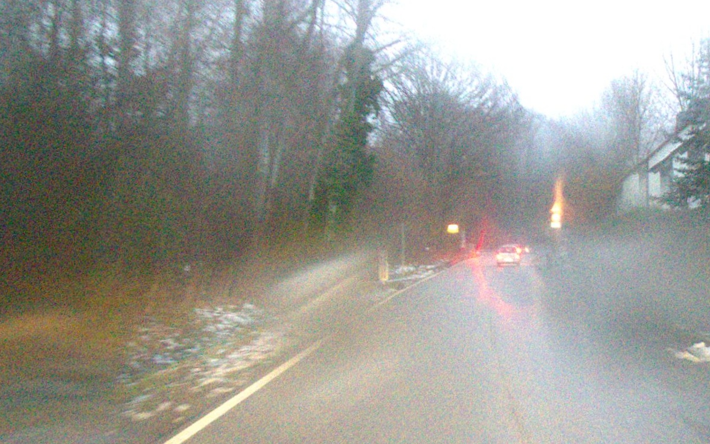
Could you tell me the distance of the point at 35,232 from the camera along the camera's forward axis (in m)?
14.5

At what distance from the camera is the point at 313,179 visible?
3265cm

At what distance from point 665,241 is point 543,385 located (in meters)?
15.6

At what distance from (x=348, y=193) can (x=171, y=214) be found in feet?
56.3

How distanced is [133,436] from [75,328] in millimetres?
8171

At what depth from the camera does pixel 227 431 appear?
26.5ft

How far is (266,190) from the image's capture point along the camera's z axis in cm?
2910

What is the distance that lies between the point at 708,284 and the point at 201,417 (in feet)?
50.5

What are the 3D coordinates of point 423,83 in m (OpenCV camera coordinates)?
(2.74, -5.31, 39.08)

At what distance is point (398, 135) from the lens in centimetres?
3761

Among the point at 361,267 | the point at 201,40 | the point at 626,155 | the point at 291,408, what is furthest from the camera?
the point at 626,155

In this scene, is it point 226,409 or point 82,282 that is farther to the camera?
point 82,282

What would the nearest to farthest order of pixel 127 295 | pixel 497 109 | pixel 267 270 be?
pixel 127 295 → pixel 267 270 → pixel 497 109

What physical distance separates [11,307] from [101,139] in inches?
114

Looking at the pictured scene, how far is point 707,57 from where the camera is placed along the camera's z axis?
25.6 metres

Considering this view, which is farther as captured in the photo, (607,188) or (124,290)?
(607,188)

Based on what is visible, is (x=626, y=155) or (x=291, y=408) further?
(x=626, y=155)

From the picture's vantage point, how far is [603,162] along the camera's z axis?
63860 mm

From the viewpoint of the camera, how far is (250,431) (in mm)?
8082

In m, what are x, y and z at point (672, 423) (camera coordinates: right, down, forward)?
(2.81, 1.70, 8.40)

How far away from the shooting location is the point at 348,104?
36.8 meters

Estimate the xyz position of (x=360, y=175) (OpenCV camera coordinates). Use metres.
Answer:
(0.21, -1.71, 37.80)

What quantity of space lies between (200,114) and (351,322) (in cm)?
497
